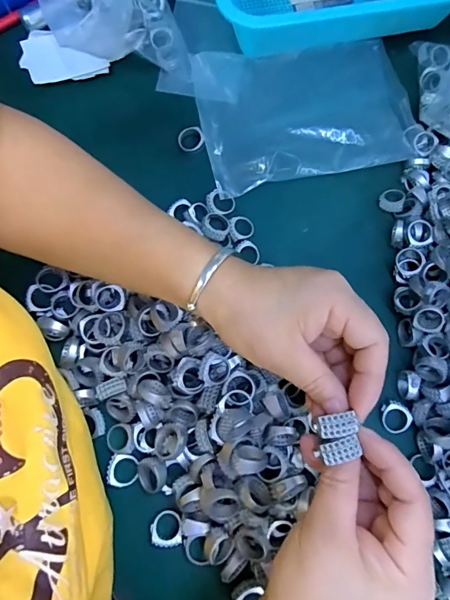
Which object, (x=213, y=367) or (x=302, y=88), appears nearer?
(x=213, y=367)

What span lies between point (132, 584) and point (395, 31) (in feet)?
1.75

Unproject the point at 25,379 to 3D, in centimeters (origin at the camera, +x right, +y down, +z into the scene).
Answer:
(-9.8, 3.8, 22.0)

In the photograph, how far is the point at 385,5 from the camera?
0.34 metres

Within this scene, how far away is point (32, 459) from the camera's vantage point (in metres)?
0.22

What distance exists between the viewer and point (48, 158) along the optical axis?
0.25 m

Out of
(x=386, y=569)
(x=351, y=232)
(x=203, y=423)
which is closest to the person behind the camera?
(x=386, y=569)

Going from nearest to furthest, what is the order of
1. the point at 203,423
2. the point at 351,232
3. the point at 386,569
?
the point at 386,569, the point at 203,423, the point at 351,232

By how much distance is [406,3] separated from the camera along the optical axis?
0.34m

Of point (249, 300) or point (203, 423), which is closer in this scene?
point (249, 300)

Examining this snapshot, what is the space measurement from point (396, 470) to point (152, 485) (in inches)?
7.02

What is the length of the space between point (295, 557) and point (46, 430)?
0.14 metres

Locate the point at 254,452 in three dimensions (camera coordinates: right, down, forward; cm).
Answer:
(2.1, 10.2, 29.9)

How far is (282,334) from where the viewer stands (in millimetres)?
230

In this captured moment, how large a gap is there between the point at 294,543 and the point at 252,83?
370mm

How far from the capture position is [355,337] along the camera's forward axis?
8.85 inches

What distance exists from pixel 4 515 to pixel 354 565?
164mm

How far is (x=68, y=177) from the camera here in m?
0.25

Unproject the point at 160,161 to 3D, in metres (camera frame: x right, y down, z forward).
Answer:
(-0.058, -0.129, 0.385)

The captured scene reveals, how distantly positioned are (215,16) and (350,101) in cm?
16.5

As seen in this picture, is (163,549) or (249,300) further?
(163,549)

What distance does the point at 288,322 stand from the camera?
0.23 meters

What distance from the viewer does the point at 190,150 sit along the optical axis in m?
0.38
